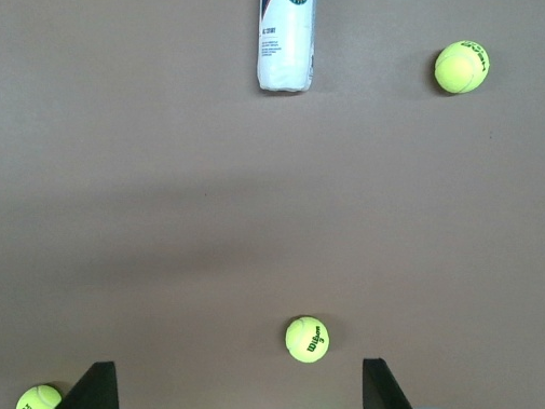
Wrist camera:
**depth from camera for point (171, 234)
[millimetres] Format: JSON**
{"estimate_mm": 649}

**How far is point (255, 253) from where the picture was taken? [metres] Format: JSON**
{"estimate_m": 0.654}

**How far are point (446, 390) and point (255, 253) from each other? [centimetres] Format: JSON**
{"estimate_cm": 40.7}

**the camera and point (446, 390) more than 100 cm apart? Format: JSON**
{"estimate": false}

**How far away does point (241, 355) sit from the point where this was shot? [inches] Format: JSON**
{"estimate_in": 27.3}

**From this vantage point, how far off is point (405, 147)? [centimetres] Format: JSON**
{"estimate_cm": 61.8}

